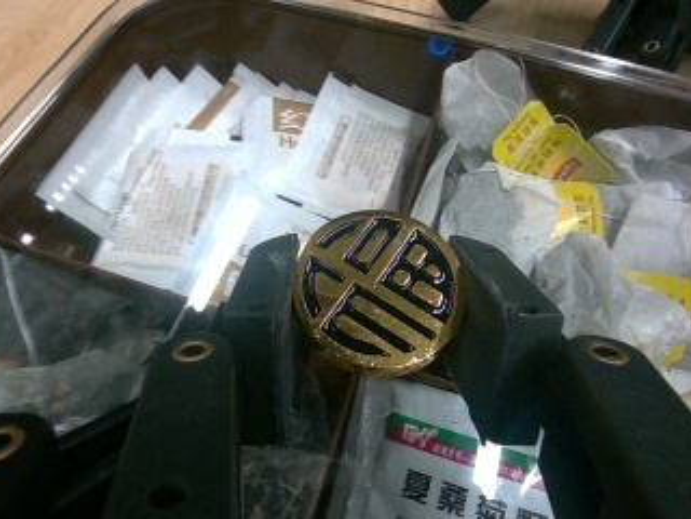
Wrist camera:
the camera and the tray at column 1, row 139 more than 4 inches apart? Yes
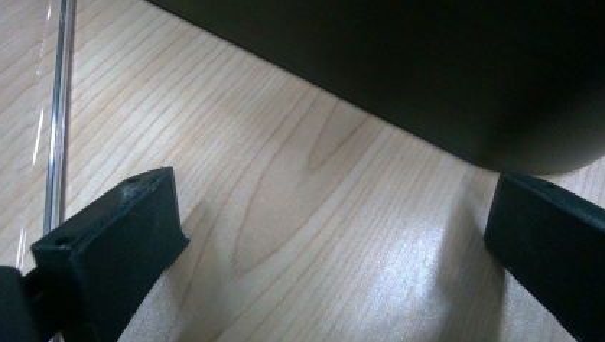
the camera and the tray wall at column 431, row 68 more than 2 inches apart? Yes
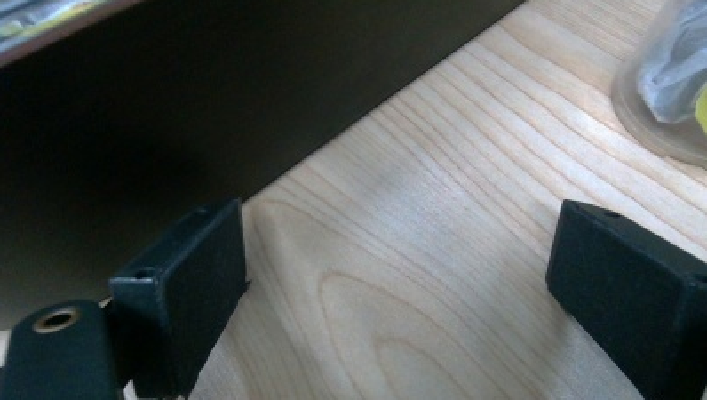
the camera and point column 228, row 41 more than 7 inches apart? No
